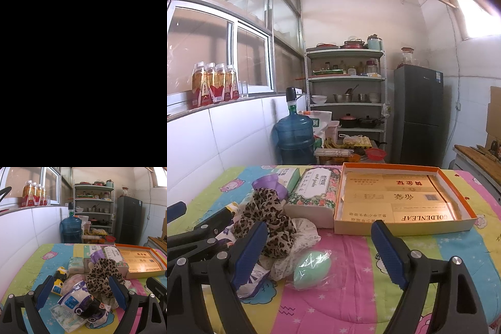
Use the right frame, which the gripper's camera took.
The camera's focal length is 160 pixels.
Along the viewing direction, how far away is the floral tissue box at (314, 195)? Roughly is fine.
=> 0.26 meters.
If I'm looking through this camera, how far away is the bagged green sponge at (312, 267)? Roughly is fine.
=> 0.16 meters.
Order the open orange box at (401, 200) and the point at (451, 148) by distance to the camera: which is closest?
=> The open orange box at (401, 200).
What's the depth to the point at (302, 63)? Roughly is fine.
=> 1.93 meters.
